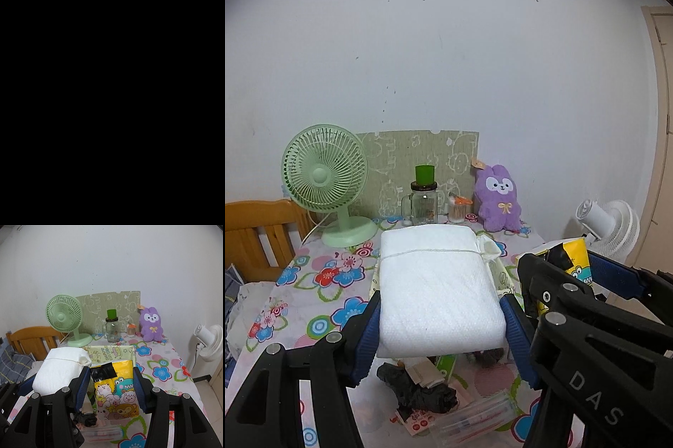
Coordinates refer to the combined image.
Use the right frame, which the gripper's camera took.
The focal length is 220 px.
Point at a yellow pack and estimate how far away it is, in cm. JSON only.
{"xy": [571, 255], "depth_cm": 12.6}
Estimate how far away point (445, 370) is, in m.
0.246
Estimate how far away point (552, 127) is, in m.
0.657
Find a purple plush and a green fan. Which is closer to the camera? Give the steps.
Purple plush: pixel (498, 200), depth ≈ 62.7 cm
Green fan: pixel (323, 182), depth ≈ 41.8 cm
Compare the depths: 41.8 < 62.7
Answer: green fan
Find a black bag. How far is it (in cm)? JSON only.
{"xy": [419, 392], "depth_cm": 20.6}
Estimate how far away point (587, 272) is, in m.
0.124
